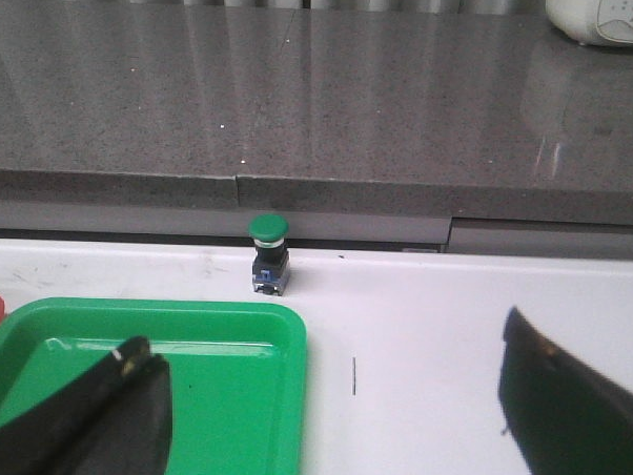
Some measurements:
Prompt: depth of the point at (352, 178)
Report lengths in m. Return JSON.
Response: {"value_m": 0.522}

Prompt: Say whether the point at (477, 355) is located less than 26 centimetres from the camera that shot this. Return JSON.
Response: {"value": false}

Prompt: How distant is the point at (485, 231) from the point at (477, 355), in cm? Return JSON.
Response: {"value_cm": 15.2}

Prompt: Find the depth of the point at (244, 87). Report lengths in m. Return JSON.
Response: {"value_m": 0.702}

